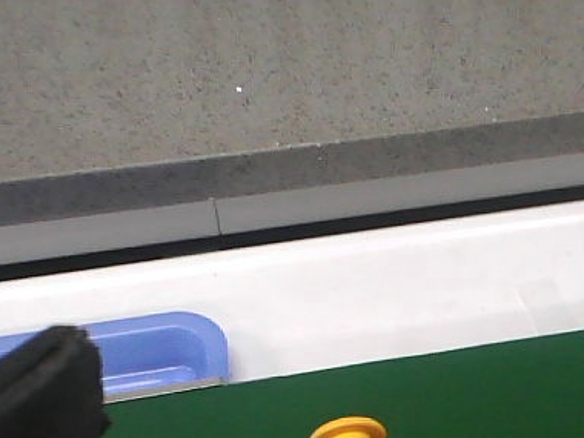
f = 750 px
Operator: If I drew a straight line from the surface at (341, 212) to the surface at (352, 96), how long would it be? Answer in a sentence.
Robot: In the real scene, the surface at (341, 212) and the surface at (352, 96) are separated by 9.1cm, point to point.
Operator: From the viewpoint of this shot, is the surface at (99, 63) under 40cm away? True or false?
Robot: false
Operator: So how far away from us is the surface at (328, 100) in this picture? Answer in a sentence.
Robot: The picture puts the surface at (328, 100) at a depth of 57.1cm.
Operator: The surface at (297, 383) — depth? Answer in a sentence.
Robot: The distance between the lens and the surface at (297, 383) is 41.3cm.
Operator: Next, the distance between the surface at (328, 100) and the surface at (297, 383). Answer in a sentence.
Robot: The surface at (328, 100) and the surface at (297, 383) sit about 24.0cm from each other.
